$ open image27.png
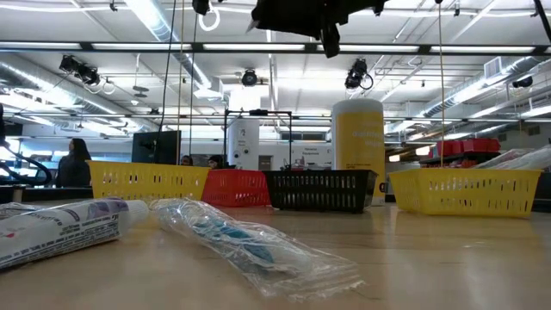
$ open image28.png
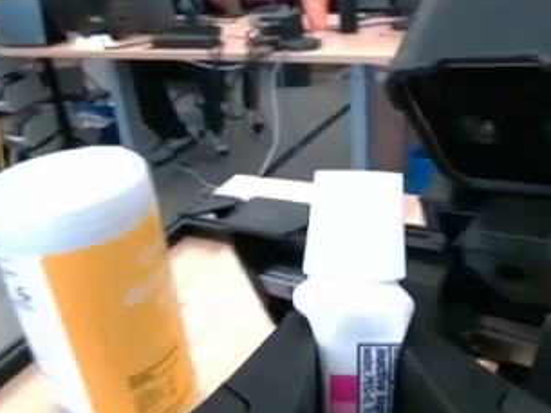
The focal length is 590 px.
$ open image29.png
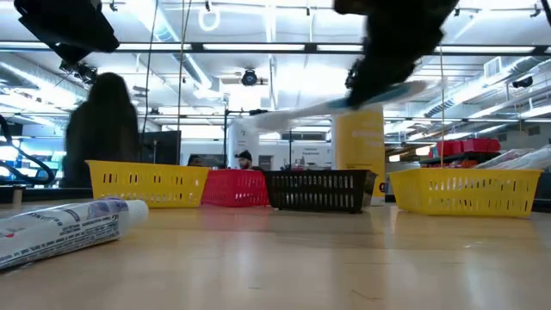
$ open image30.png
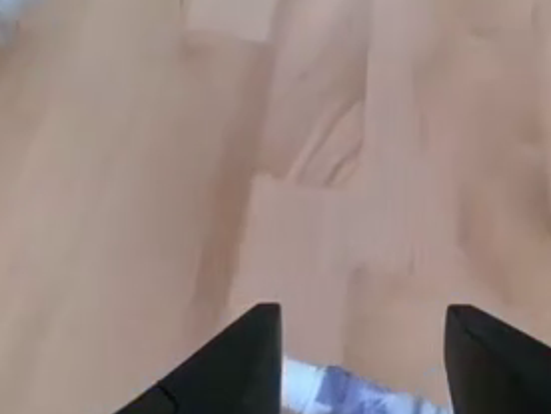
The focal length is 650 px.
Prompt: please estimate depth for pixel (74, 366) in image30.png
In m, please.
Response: I'd estimate 0.229 metres.

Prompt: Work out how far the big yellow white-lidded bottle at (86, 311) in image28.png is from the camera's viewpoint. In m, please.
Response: I'd say 0.367 metres.

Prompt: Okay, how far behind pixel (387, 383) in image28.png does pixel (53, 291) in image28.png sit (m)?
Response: Pixel (53, 291) in image28.png is farther by 0.271 metres.

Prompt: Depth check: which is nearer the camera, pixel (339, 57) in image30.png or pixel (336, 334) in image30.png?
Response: Looks like pixel (336, 334) in image30.png.

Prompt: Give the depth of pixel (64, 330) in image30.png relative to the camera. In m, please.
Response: 0.236 metres from the camera.

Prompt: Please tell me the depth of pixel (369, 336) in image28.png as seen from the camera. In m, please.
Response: Pixel (369, 336) in image28.png sits about 0.087 metres away.

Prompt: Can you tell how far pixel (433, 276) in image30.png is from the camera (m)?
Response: I'd estimate 0.266 metres.

